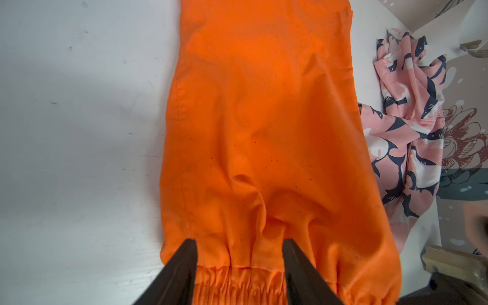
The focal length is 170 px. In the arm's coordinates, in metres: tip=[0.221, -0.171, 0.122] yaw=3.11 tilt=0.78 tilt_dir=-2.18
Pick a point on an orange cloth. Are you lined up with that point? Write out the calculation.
Orange cloth: pixel (267, 175)
Where the gripper would land if it went straight down: (200, 216)
Gap right in the image ≈ 0.079 m
Gap up in the image ≈ 0.039 m
Image right, in the arm's axes = (cos(yaw), sin(yaw)) = (cos(3.11), sin(3.11)) = (-1.000, 0.032)
Image up, in the arm's axes = (-sin(yaw), cos(yaw)) = (-0.032, -1.000)
Move = gap right × image right + gap up × image up = 0.079 × (-1.000, 0.032) + 0.039 × (-0.032, -1.000) = (-0.080, -0.036) m
Target = tip + move = (0.221, -0.171) + (-0.080, -0.036) = (0.141, -0.207) m
Distance to move = √((-0.080)² + (-0.036)²) = 0.088 m
Lined up (within 0.02 m)? 0.088 ≥ 0.02, so no
